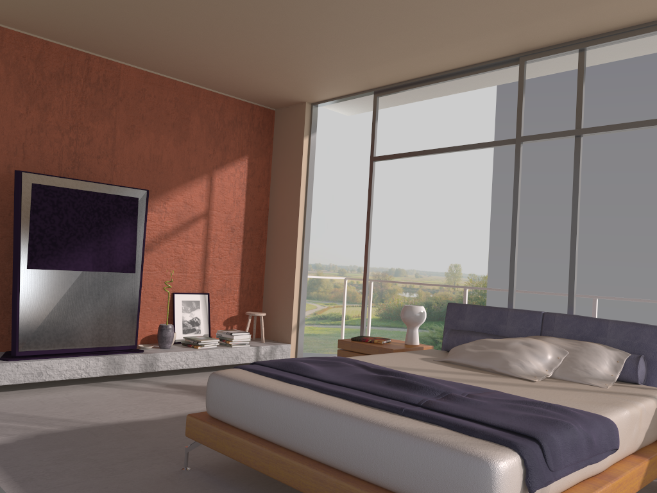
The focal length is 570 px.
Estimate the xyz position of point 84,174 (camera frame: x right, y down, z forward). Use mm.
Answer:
(-2382, -704, 5552)

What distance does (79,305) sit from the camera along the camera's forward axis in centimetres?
508

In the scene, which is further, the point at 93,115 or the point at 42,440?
the point at 93,115

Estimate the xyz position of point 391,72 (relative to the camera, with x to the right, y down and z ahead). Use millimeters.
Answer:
(621, -1722, 5645)

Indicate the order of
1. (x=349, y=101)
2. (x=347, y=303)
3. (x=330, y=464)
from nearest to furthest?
(x=330, y=464), (x=349, y=101), (x=347, y=303)

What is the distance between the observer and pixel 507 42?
15.6 feet

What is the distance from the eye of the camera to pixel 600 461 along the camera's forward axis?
98.6 inches

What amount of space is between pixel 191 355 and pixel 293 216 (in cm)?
205

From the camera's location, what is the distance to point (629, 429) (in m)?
2.86

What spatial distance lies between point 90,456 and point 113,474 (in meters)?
0.34

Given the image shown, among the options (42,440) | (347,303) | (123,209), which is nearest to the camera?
(42,440)

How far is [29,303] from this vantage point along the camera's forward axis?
4792mm

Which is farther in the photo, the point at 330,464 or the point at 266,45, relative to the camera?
the point at 266,45

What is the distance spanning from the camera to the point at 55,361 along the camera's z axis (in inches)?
190

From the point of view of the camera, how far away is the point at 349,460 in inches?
94.2

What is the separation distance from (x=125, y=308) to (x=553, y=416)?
411 cm

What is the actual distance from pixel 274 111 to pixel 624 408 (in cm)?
547

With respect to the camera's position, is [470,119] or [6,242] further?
[470,119]

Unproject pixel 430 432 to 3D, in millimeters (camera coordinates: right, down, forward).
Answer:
(400, 728, 2223)

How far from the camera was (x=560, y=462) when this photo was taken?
87.1 inches

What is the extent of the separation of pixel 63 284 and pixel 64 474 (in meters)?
2.33

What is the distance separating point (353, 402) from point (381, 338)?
2453mm

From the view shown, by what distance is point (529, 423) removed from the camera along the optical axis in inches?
92.0
